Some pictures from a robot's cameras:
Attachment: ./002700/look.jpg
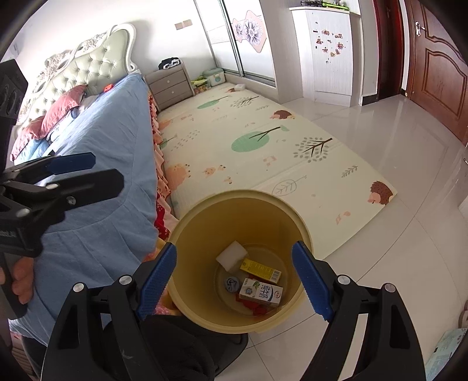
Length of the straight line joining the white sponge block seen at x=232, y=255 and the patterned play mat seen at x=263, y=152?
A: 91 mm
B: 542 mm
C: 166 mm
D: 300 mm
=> B
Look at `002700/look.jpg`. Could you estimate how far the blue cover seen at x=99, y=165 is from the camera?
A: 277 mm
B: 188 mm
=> A
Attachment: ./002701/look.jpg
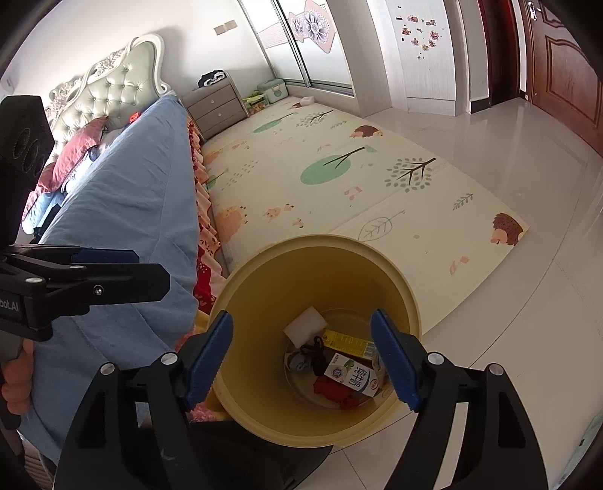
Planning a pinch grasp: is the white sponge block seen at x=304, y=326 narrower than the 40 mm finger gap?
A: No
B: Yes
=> A
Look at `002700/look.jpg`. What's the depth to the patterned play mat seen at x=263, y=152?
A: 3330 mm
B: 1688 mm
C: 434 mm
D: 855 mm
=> D
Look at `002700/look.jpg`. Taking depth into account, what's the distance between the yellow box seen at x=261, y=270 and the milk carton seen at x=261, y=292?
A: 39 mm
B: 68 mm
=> B
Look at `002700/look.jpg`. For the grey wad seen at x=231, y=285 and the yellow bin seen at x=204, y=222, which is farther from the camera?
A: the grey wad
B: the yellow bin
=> A
